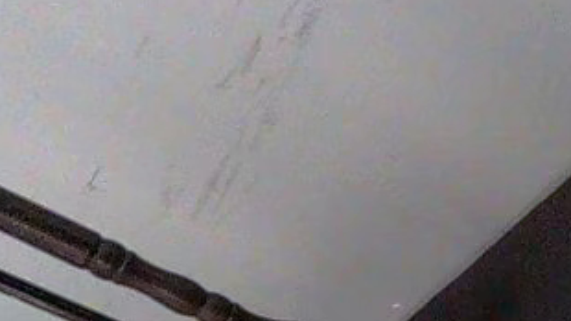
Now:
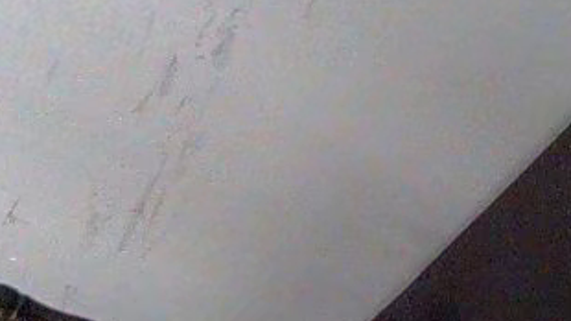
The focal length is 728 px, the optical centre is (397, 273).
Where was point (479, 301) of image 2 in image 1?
[540, 284]
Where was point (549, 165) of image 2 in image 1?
out of view
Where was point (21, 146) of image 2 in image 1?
[107, 118]
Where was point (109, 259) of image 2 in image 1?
[181, 230]
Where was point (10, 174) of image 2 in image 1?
[95, 144]
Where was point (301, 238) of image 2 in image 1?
[366, 217]
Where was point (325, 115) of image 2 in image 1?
[398, 97]
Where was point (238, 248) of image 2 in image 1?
[305, 224]
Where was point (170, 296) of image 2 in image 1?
[236, 268]
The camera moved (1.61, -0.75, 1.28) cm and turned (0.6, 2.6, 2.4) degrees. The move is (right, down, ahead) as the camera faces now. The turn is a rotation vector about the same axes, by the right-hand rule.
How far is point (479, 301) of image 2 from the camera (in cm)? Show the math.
Same point in image 1: (540, 284)
Lens distortion: small
With the camera's turn undone = (540, 284) rotated by (-0.6, -2.6, -2.4) degrees = (506, 286)
Shift in x = 506 - 479 = 27 px
Pixels from centre = 506 - 397 = 109 px
Depth = (focal length · move right - pixels from centre · move ahead) / shift = (728 · 1.61 - 109 · 1.28) / 27 = (1172.08 - 139.52) / 27 = 1032.56 / 27 = 38.2 cm
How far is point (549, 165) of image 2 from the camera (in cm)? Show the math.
Same point in image 1: out of view, so can't triangulate
Depth by eye ≈ 37.1 cm
